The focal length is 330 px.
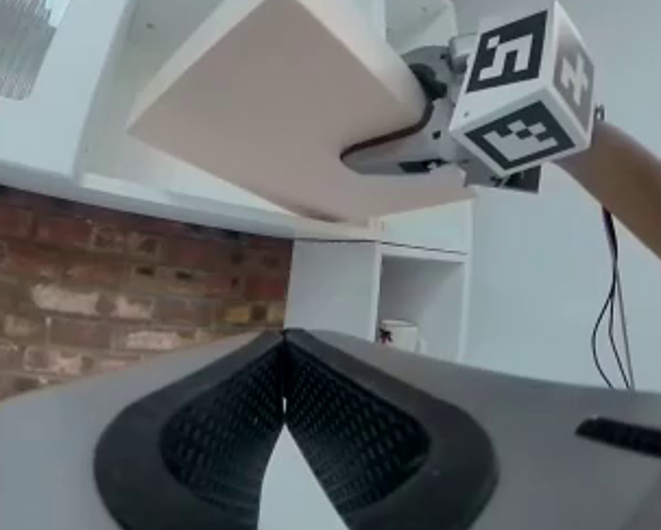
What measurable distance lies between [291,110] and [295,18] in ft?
0.280

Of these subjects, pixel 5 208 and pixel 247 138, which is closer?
pixel 247 138

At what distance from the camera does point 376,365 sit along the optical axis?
0.091 meters

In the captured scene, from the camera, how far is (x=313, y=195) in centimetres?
39.1

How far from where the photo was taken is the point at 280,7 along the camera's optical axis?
139 mm

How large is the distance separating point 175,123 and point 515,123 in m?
0.264

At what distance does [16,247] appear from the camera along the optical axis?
418mm

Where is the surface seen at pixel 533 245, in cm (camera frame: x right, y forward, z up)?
(57.3, 88.8, 3.2)

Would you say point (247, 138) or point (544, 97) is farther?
point (247, 138)

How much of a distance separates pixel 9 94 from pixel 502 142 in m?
0.398

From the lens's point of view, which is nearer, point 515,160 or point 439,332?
point 515,160

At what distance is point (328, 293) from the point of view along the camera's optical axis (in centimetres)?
58.4

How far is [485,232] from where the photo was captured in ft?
3.263

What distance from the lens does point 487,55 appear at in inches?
6.83

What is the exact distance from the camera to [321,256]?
0.604 meters

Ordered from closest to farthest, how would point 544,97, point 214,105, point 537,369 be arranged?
point 544,97 < point 214,105 < point 537,369

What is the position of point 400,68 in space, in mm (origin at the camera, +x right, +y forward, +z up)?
(59, 226, 149)

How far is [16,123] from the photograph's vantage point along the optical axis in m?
0.189

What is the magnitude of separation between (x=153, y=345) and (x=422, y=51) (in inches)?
25.73

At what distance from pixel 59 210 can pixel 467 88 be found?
62.3cm

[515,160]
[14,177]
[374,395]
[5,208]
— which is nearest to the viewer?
[374,395]

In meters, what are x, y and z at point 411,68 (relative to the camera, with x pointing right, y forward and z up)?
(0.076, 0.253, 0.167)

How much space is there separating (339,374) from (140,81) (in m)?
0.602
